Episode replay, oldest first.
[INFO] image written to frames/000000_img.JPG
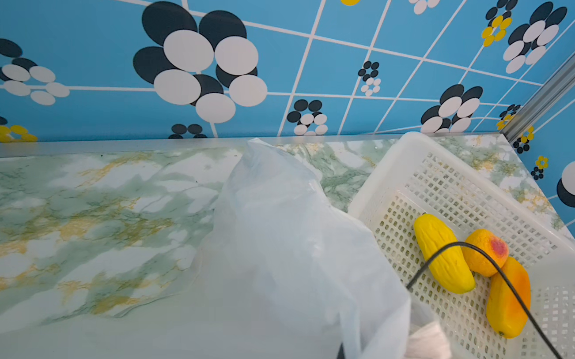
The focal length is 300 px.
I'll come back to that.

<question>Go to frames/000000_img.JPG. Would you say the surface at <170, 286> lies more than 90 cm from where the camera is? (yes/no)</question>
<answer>No.</answer>
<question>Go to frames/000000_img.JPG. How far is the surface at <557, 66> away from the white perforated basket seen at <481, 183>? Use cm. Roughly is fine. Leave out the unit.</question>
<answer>40</answer>
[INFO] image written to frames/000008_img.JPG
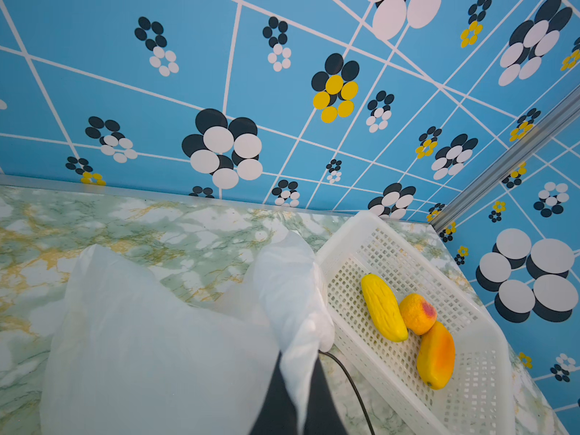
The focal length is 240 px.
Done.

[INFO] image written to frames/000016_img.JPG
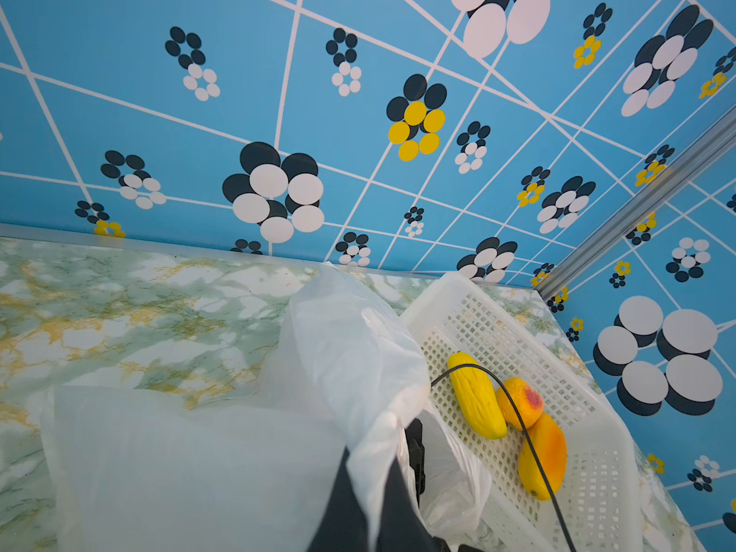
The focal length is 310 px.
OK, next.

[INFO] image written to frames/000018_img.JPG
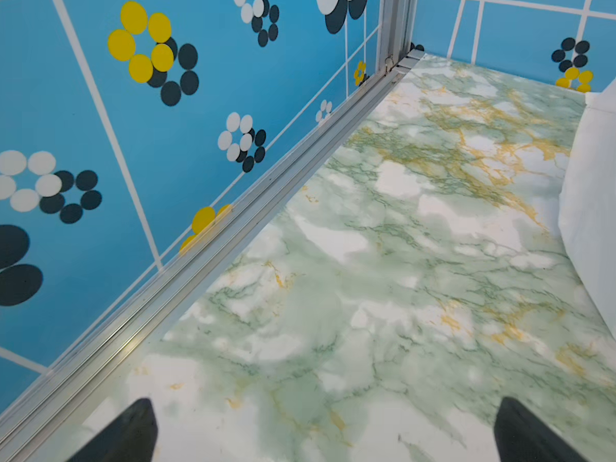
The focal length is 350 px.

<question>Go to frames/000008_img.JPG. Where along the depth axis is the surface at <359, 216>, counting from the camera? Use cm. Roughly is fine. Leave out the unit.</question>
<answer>51</answer>
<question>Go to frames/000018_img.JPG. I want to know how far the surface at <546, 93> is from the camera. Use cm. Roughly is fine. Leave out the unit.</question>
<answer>38</answer>
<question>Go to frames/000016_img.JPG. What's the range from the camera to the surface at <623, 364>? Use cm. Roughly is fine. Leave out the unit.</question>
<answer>70</answer>
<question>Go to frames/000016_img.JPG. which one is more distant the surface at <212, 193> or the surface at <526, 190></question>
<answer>surface at <526, 190></answer>
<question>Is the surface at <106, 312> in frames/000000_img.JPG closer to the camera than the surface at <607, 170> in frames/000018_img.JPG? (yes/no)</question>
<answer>No.</answer>
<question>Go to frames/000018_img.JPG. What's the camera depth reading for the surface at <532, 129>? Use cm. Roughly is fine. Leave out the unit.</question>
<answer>34</answer>
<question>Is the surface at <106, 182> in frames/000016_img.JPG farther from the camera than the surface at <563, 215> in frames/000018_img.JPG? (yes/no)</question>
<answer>Yes.</answer>
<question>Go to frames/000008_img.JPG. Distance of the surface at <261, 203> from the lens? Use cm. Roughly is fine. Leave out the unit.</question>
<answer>61</answer>
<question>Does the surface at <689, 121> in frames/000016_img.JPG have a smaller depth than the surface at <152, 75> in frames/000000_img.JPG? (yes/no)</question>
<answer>No.</answer>
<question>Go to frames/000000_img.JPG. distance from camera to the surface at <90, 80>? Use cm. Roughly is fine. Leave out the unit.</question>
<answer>43</answer>
